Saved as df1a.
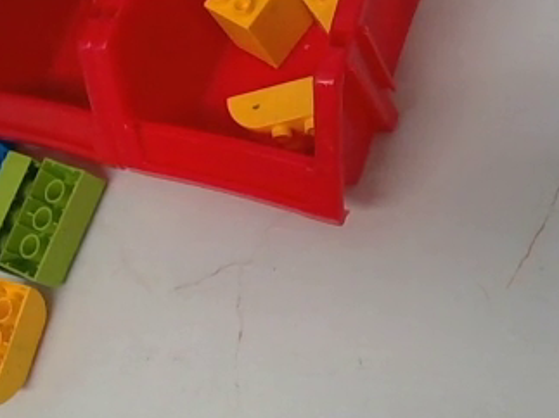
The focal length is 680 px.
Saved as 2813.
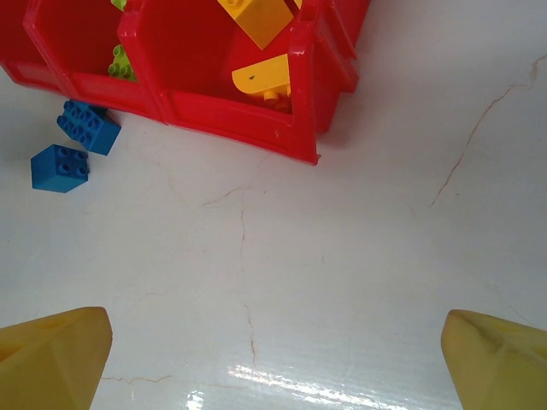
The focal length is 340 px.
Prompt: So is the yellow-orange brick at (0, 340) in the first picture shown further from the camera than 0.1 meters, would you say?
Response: Yes.

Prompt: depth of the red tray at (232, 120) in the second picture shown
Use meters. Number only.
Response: 0.203

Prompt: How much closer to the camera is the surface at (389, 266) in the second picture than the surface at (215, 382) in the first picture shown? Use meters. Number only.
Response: 0.125

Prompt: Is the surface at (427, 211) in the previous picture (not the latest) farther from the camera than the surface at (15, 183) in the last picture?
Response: No.

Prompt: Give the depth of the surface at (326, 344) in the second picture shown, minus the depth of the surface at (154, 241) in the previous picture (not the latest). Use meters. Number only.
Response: -0.152

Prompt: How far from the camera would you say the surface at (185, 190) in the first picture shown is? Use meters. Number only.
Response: 0.355

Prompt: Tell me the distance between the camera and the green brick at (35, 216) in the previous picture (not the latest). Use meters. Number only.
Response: 0.362

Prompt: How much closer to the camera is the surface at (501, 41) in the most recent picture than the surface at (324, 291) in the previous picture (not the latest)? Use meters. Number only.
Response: 0.130

